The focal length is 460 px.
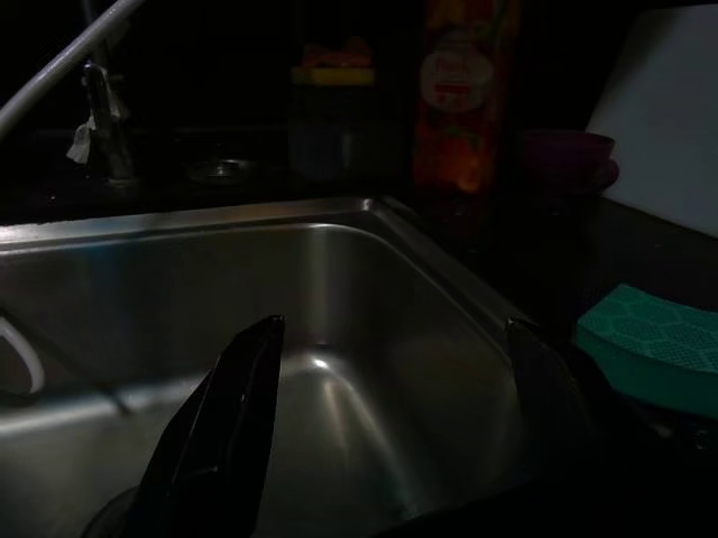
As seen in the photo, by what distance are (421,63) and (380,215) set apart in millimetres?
159

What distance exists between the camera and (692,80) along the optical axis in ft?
1.400

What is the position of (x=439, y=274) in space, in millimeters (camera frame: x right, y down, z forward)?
(64, 10, 367)

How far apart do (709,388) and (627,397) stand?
3.5 centimetres

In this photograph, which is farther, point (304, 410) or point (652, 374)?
point (304, 410)

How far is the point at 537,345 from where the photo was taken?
95 millimetres

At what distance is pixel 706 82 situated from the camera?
0.418 m

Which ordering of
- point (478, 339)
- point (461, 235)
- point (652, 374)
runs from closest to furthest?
1. point (652, 374)
2. point (478, 339)
3. point (461, 235)

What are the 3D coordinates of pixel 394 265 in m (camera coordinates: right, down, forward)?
(0.032, 0.003, 0.425)

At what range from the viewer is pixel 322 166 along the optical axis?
1.635ft

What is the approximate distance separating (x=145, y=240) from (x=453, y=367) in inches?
12.06

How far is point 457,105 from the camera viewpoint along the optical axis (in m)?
0.443

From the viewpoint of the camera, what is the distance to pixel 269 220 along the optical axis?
1.539 ft

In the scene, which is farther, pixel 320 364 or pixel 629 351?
pixel 320 364

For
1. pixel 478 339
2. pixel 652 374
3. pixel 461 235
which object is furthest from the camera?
pixel 461 235

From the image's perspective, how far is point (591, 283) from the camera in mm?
320

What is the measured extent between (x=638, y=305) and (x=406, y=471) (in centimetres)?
25.3

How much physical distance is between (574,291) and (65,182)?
49.0cm

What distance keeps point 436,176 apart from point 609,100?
0.688 ft

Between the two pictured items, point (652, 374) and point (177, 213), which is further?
point (177, 213)

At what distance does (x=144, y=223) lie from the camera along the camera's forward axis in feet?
1.421

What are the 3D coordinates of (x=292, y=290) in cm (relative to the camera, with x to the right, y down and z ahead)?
(-7.5, 3.1, 49.2)

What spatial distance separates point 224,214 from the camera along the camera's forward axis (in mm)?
459
